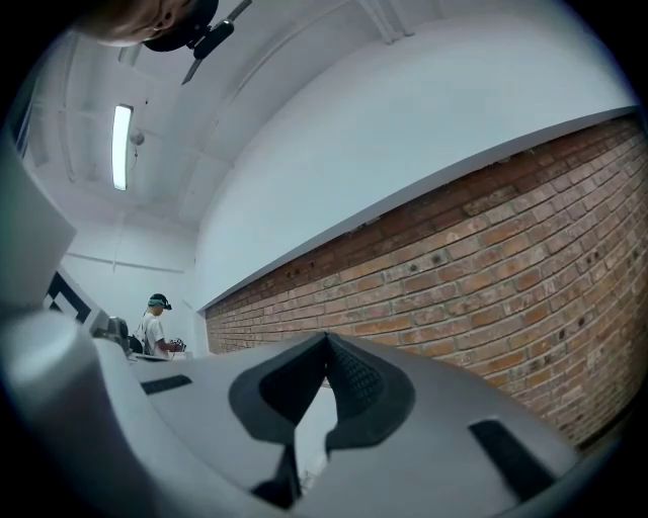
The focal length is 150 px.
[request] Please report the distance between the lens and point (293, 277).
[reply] 0.879 meters
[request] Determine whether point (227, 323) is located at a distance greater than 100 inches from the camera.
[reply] no
